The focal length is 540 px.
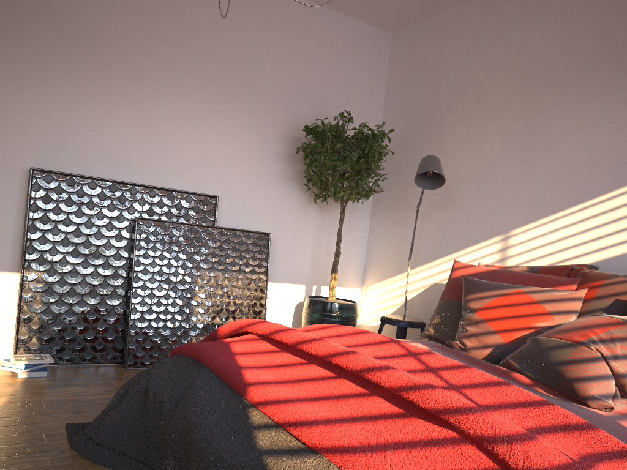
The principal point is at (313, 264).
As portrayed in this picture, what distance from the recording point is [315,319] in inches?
163

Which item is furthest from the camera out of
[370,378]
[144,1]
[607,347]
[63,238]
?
[144,1]

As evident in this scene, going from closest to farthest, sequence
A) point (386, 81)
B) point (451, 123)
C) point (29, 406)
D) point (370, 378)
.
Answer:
point (370, 378) < point (29, 406) < point (451, 123) < point (386, 81)

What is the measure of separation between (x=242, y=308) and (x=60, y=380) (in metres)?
1.34

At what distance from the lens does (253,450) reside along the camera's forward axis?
4.95ft

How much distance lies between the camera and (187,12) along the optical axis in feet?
12.7

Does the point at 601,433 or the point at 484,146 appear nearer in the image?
the point at 601,433

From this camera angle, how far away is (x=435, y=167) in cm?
336

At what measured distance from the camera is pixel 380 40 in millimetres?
4777

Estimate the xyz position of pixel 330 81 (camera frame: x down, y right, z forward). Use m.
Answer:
(-1.54, 0.15, 4.55)

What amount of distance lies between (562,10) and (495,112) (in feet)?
2.34

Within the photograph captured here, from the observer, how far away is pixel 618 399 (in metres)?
1.89

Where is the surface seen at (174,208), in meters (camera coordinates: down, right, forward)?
(-0.40, -0.99, 3.87)

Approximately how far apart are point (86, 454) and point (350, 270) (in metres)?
3.01

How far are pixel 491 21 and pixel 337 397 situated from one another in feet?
10.9

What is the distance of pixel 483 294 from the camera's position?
2777 mm

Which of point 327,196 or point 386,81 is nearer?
point 327,196

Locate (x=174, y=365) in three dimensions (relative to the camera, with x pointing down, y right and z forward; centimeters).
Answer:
(41, -57, 220)

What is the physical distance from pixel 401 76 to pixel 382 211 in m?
1.17

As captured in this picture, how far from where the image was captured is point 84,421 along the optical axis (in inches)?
102

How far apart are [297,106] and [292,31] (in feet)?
1.91

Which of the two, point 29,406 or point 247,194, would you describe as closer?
point 29,406

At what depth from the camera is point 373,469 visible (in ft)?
3.88
